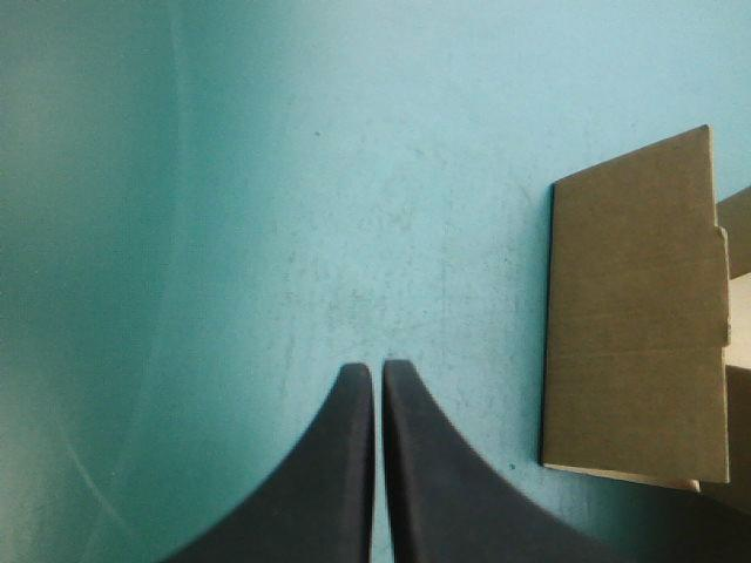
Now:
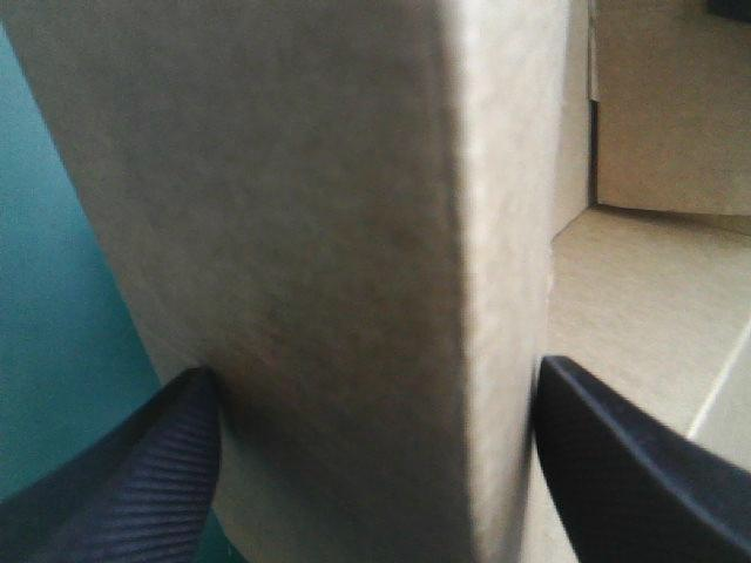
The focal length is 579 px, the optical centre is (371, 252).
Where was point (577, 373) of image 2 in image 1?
on the gripper
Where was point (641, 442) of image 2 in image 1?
on the gripper
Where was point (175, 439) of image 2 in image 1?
on the gripper
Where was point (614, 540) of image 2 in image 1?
on the gripper
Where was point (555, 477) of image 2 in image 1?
on the gripper
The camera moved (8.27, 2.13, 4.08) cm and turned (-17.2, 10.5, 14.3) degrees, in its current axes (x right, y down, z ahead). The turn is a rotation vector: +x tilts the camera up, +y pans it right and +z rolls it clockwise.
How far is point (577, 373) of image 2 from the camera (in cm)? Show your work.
Same point in image 1: it moves with the camera, so can't triangulate
Estimated depth ≈ 10.7 cm
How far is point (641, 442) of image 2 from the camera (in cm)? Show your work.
Same point in image 1: it moves with the camera, so can't triangulate
Estimated depth ≈ 8.3 cm
